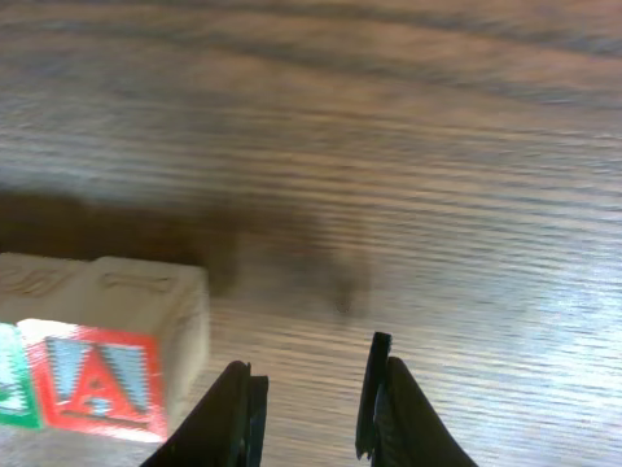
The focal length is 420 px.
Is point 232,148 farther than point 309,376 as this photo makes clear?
No

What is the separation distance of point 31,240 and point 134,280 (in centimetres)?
3.5

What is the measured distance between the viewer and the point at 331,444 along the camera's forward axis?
12.8 centimetres

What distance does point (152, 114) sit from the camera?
9.4cm

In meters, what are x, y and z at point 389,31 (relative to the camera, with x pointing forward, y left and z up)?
(0.084, -0.015, 0.040)

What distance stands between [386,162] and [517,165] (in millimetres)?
28

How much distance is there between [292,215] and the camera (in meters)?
0.101

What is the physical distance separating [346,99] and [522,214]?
0.154ft

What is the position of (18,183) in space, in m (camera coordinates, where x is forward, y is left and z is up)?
(0.103, 0.075, 0.013)

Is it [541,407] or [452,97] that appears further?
[541,407]

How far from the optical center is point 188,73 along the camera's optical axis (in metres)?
0.090

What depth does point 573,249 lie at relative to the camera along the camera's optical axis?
0.321 ft

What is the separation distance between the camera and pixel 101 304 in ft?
0.301

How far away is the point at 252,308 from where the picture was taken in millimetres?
112

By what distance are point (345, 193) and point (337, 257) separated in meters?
0.016

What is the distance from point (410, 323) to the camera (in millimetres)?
109

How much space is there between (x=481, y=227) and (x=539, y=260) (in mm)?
16

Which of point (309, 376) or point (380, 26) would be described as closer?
point (380, 26)

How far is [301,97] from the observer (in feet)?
0.295

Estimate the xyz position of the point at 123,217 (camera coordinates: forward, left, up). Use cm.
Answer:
(10.5, 4.8, 0.4)

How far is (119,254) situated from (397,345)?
0.077 meters
